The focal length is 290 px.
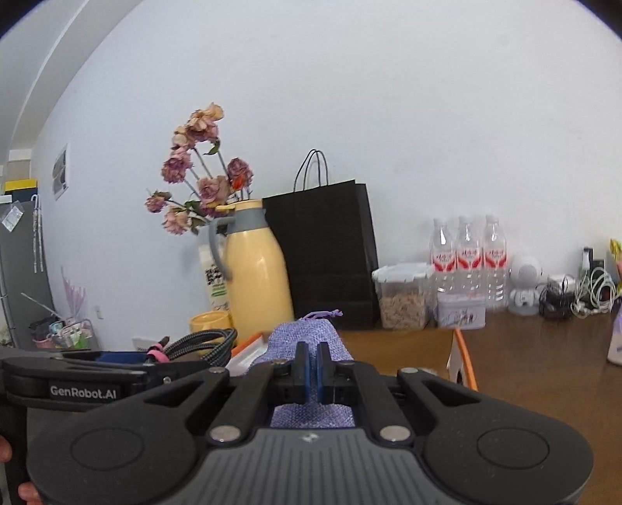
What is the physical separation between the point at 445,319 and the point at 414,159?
38.2 centimetres

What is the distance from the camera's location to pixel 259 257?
57.9cm

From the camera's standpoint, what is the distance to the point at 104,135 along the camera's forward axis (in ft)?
3.626

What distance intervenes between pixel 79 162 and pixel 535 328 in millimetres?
2240

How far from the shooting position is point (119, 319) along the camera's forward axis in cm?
130.0

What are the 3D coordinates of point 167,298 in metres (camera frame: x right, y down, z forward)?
(-0.586, 0.073, 1.077)

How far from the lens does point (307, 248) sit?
0.674 m

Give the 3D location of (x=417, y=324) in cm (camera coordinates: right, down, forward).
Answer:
(22.1, 9.2, 57.5)

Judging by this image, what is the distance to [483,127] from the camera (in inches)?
21.11

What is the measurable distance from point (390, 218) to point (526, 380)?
48.8 centimetres

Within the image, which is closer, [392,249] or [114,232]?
[392,249]

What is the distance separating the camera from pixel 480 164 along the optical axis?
56.3 centimetres

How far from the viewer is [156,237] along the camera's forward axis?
3.399ft

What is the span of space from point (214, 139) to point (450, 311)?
60.7cm

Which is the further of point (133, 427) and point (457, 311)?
point (457, 311)

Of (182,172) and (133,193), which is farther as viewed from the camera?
(133,193)

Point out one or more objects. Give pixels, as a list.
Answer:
- woven purple pouch (307,340)

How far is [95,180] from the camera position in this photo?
47.02 inches
